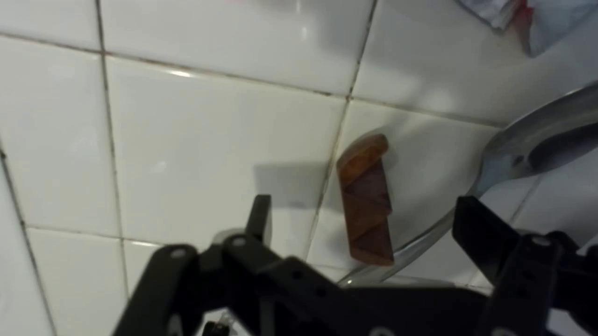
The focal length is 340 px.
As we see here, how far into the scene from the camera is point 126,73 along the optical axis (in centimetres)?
15.6

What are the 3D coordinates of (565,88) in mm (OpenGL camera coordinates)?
(122, 37, -158)

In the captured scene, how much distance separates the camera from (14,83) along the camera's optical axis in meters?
0.159

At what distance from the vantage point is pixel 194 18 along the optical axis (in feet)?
0.472

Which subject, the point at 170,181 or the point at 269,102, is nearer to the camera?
the point at 269,102

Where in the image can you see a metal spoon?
[500, 159]

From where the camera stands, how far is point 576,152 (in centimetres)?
15.1

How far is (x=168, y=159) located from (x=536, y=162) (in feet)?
0.583

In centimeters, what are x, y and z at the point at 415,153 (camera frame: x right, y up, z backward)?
(5.9, 0.8, -17.6)

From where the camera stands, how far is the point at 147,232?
204 mm

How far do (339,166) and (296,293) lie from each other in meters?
0.091

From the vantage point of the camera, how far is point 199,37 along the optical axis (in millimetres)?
148

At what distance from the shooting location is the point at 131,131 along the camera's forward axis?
17.1 centimetres

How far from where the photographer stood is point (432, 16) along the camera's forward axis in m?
0.142

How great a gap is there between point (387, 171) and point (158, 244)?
143 mm

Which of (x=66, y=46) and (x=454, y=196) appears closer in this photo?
(x=66, y=46)

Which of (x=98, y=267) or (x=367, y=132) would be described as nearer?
(x=367, y=132)

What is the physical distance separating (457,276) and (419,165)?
94mm
